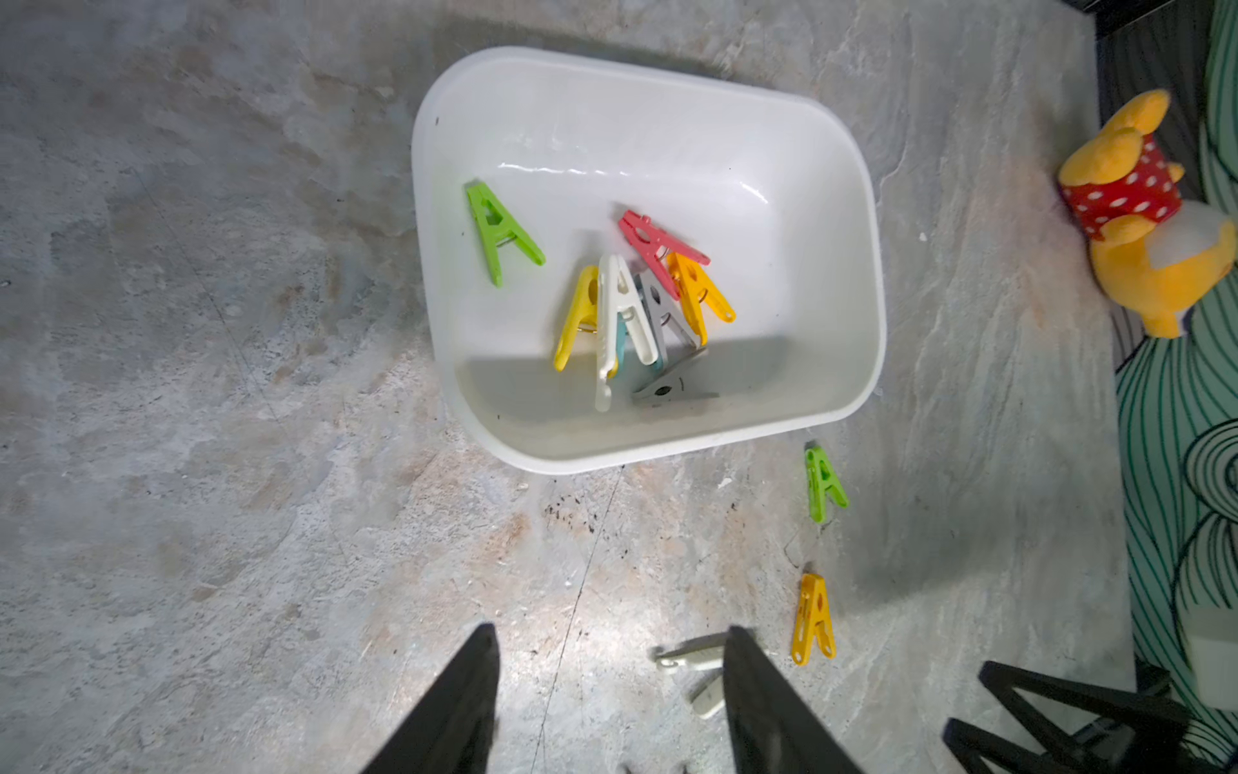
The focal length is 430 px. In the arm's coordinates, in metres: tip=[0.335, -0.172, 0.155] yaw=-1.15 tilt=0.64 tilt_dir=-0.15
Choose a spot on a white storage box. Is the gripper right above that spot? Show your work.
White storage box: at (430, 168)
Where the gripper would land: (509, 512)
Gap right in the picture ≈ -0.040 m
Gap up in the picture ≈ 0.138 m
Picture right, in the arm's axes = (cos(yaw), sin(yaw)) = (cos(-1.15), sin(-1.15)) = (0.408, -0.913)
Picture up, in the arm's axes = (-sin(yaw), cos(yaw)) = (0.913, 0.408)
Move = gap right × picture right + gap up × picture up = -0.040 × (0.408, -0.913) + 0.138 × (0.913, 0.408) = (0.110, 0.093) m
New position = tip + move = (0.335, -0.172) + (0.110, 0.093) = (0.445, -0.079) m
Length of the move = √(0.110² + 0.093²) = 0.144 m
Lined up (within 0.02 m)? 0.144 ≥ 0.02, so no
